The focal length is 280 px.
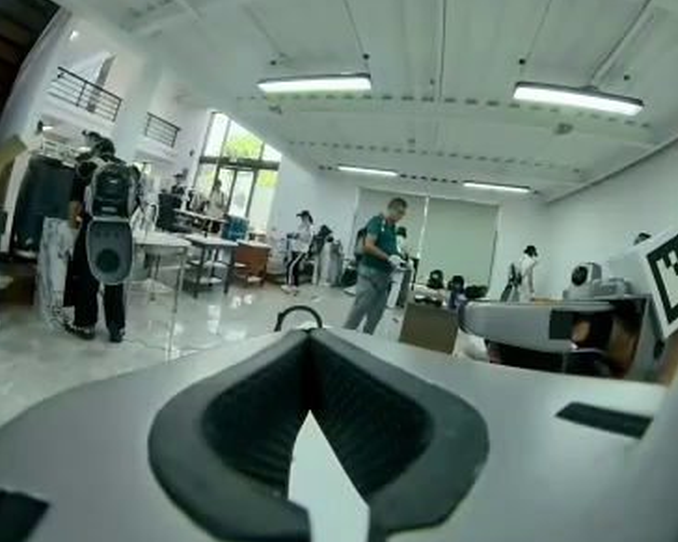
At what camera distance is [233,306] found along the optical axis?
3.625 m

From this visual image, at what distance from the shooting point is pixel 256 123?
3893mm

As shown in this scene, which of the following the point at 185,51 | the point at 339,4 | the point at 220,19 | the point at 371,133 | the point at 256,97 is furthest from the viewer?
the point at 371,133

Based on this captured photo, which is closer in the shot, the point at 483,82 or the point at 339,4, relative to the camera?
the point at 339,4

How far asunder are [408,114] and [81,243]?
11.716 ft

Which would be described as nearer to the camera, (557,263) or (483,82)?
(483,82)

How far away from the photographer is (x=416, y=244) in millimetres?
5666

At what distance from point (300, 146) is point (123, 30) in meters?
3.465

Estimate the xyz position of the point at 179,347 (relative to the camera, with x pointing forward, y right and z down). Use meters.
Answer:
(2.231, -1.321, 0.711)

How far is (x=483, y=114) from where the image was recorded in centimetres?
274.9

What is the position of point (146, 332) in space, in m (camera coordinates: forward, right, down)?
(2.241, -1.681, 0.636)

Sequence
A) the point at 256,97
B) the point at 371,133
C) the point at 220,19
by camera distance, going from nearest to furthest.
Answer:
the point at 220,19 < the point at 256,97 < the point at 371,133

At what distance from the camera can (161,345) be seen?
2152 mm

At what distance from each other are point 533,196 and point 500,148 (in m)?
1.825

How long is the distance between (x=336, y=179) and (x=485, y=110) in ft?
10.131

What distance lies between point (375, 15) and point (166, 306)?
3601mm

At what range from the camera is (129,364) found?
5.717ft

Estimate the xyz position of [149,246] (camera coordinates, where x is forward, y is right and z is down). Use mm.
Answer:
(2410, -1836, -156)

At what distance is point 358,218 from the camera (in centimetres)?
553.6

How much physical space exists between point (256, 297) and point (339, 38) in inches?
144.10

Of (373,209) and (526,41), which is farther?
(373,209)

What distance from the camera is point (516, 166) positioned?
14.340ft

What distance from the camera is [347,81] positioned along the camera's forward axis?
7.062 feet
